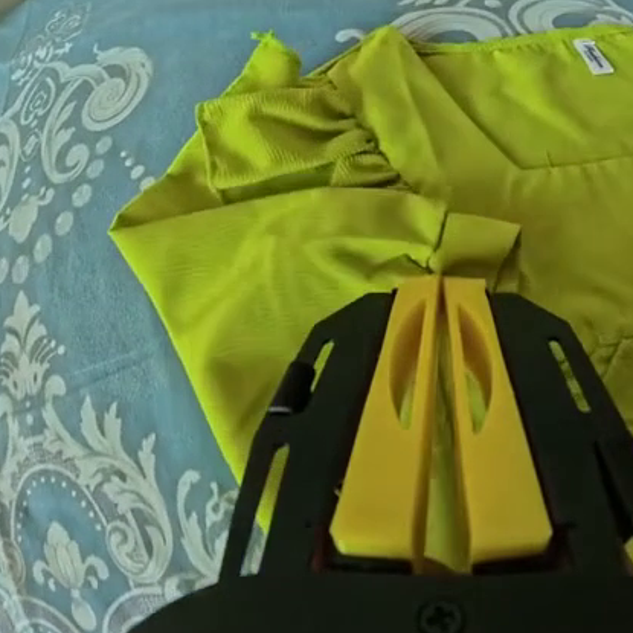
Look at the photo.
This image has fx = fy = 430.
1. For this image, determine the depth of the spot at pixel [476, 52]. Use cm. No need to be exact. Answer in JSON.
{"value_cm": 32}
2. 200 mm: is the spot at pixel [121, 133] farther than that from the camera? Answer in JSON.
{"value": true}
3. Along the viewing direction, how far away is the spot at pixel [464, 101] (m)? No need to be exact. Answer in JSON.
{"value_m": 0.31}
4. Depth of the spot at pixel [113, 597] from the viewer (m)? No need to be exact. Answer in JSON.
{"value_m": 0.27}
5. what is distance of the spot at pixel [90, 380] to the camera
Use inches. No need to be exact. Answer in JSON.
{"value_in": 13}
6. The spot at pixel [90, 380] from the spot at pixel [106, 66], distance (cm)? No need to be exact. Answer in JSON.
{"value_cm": 36}
